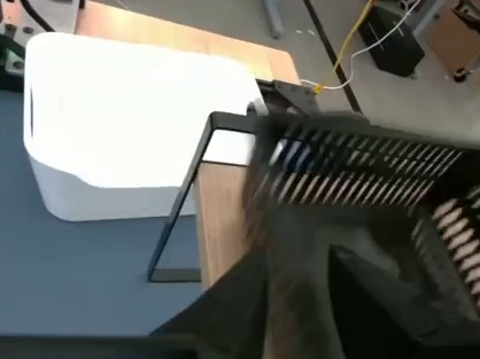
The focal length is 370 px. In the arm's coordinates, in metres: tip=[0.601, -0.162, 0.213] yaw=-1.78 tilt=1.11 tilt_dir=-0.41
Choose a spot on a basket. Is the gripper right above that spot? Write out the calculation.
Basket: at (412, 213)
Where the gripper would land: below the image
Error right in the image ≈ 0.110 m
Error up in the image ≈ 0.086 m
Image right, in the arm's axes = (cos(yaw), sin(yaw)) = (cos(-1.78), sin(-1.78)) = (-0.208, -0.978)
Image up, in the arm's axes = (-sin(yaw), cos(yaw)) = (0.978, -0.208)
Move = error right · image right + error up · image up = 0.110 · (-0.208, -0.978) + 0.086 · (0.978, -0.208) = (0.061, -0.125) m
Target = tip + move = (0.601, -0.162) + (0.061, -0.125) = (0.662, -0.287) m
Length of the move = √(0.061² + (-0.125)²) = 0.139 m
Lined up (within 0.02 m)? 0.139 ≥ 0.02, so no
